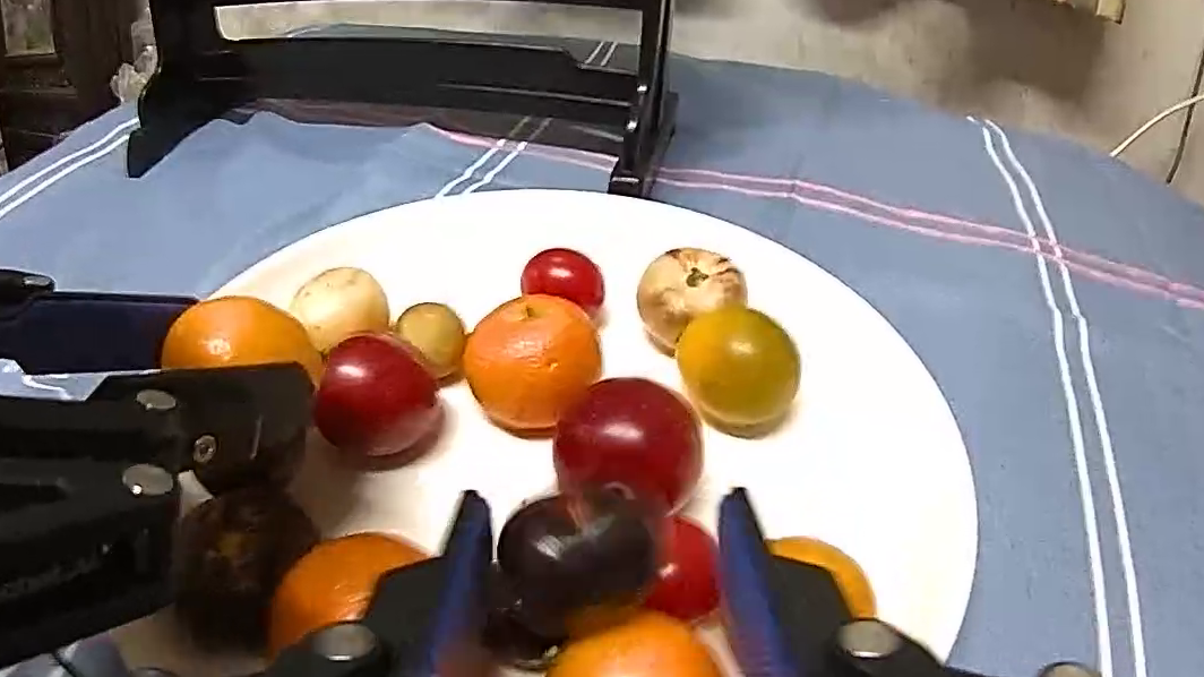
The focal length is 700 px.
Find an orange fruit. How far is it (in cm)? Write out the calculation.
Pixel: (534, 352)
Edges: (483, 410), (578, 307)
Size in the image = sqrt((578 - 483)^2 + (410 - 307)^2) = 140 px
Actual size ≈ 4.3 cm
Distance = focal length * actual size / size in the image = 700 * 4.3 / 140 = 21.5 cm
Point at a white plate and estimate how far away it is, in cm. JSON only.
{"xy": [867, 470], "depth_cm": 20.0}
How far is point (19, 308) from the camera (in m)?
0.106
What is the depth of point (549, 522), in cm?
12.7
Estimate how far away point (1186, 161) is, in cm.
73.6
